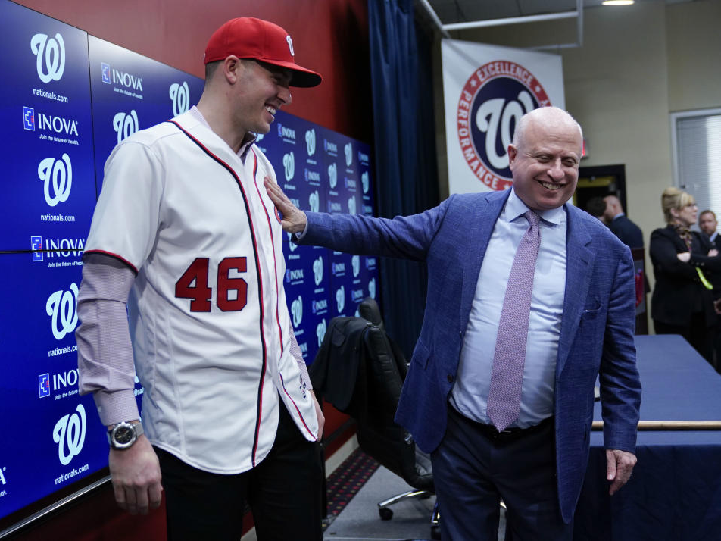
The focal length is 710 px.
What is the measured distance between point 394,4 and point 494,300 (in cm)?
393

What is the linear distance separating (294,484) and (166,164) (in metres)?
0.67

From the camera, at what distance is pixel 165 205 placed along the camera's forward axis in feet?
4.14

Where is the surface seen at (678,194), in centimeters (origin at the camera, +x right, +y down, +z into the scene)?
(218, -52, 487)

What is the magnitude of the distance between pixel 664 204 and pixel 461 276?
3.73 metres

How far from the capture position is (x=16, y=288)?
69.1 inches

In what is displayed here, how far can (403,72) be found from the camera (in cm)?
528

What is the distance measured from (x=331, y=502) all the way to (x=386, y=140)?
8.08 ft

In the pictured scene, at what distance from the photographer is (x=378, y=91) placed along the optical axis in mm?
4808

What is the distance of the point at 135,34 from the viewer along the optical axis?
2394 mm

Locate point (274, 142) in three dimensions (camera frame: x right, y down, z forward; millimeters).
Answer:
(-412, -616, 3411)

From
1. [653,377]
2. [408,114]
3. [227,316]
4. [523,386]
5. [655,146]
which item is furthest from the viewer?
[655,146]

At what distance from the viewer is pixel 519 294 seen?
1.70 meters

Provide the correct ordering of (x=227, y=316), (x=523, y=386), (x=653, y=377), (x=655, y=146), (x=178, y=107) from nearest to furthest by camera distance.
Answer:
(x=227, y=316) < (x=523, y=386) < (x=178, y=107) < (x=653, y=377) < (x=655, y=146)

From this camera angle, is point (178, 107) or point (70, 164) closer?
point (70, 164)

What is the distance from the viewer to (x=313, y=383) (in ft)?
9.98

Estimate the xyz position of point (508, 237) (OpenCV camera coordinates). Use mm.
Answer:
(372, -83, 1786)

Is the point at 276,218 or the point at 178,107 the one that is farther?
the point at 178,107

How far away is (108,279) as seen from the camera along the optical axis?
3.82ft

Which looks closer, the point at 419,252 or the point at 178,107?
the point at 419,252

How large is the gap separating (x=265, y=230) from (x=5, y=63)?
844mm

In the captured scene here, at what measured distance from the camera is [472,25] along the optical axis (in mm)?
5592

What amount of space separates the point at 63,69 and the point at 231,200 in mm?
912
